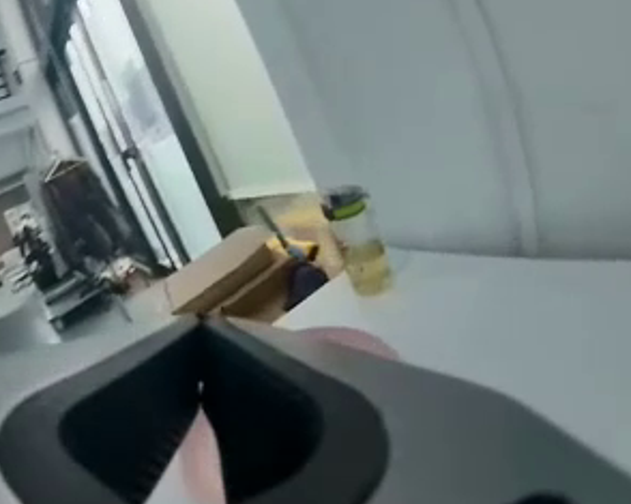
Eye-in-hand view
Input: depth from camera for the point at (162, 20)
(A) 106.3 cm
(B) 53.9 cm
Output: A
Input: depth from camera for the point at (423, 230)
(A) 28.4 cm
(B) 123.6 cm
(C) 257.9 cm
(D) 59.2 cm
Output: D
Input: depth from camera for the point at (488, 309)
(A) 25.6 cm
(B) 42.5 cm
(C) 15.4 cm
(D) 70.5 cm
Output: B
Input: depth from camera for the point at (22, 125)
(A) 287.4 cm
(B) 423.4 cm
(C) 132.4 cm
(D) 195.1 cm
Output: A
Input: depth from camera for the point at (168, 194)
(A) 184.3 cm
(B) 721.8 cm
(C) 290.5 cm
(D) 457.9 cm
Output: A
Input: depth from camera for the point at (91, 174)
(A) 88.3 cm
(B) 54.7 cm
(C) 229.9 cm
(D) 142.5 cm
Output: C
